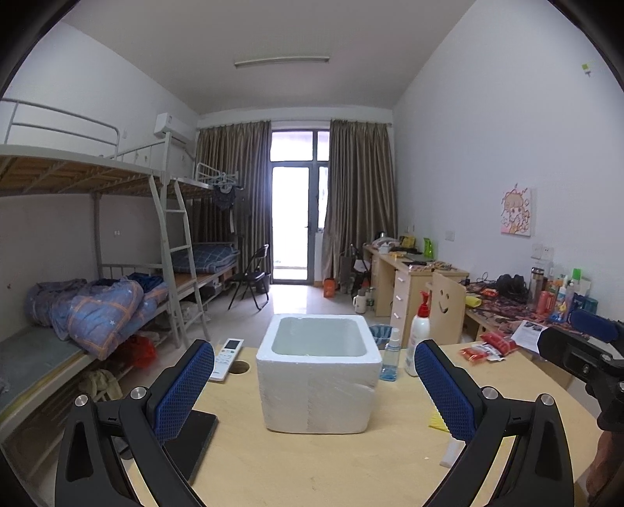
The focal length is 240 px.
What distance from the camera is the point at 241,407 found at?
39.6 cm

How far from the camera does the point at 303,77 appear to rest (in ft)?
8.185

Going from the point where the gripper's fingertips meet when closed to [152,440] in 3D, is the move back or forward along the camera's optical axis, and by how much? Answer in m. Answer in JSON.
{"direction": "back", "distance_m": 0.088}

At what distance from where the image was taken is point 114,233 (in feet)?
6.350

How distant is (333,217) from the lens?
3.621 meters

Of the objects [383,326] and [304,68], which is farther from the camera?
[304,68]

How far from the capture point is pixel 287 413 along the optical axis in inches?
12.93

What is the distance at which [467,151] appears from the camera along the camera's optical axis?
153.1 cm

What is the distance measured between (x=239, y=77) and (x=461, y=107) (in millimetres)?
2773

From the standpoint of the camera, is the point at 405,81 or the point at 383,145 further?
the point at 383,145

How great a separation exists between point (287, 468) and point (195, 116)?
4.669 m

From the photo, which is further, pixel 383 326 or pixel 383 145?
pixel 383 145

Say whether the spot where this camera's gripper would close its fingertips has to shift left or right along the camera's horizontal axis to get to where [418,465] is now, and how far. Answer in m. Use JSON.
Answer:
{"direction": "right", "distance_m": 0.163}

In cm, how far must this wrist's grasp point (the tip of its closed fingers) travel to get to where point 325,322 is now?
33.4

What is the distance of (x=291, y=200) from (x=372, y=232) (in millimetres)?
1390

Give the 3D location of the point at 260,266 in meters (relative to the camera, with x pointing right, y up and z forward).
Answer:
(-0.788, 0.068, 3.529)

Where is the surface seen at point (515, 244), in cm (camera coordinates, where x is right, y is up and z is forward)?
(127.7, 17.0, 111.3)

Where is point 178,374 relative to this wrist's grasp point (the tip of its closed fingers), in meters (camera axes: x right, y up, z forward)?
(-0.051, -0.005, -0.056)

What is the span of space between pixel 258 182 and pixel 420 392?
368.2 cm

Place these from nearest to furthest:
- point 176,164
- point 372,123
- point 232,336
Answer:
point 232,336 < point 176,164 < point 372,123

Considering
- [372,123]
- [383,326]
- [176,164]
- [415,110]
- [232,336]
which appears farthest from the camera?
[372,123]

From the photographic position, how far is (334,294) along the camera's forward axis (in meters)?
3.481

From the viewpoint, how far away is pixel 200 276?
260.4 cm

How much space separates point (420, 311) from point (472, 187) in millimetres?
1687

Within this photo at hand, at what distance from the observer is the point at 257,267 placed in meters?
3.134

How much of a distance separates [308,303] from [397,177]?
239.2 cm

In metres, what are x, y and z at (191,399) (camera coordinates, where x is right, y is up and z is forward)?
(-0.049, -0.052, 0.078)
